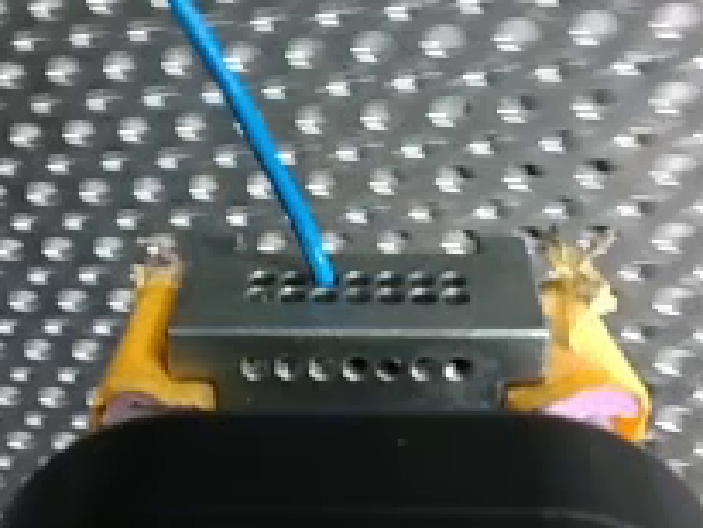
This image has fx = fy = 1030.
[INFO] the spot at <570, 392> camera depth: 0.116 m
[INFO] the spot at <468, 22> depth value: 0.275 m
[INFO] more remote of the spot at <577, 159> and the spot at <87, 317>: The spot at <87, 317>
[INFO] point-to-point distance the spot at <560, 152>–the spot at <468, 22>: 0.044 m
